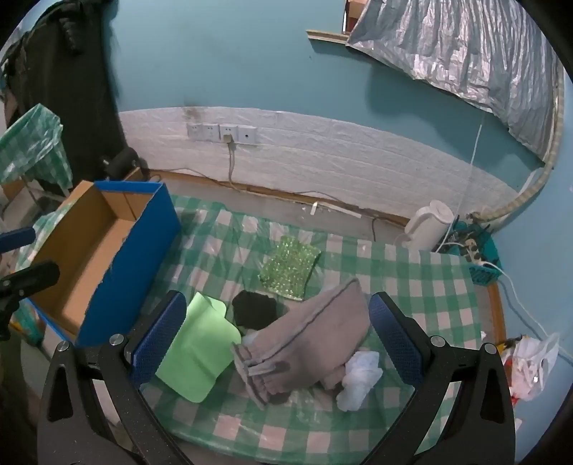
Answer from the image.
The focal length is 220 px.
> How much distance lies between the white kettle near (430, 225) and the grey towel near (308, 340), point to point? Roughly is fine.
72 cm.
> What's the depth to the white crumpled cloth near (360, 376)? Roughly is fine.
23 cm.
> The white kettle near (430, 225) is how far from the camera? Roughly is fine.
69 cm.
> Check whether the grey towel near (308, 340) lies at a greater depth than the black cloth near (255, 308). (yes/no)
No.
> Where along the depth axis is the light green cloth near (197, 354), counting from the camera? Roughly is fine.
27 cm.
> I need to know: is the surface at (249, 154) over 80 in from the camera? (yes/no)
No.
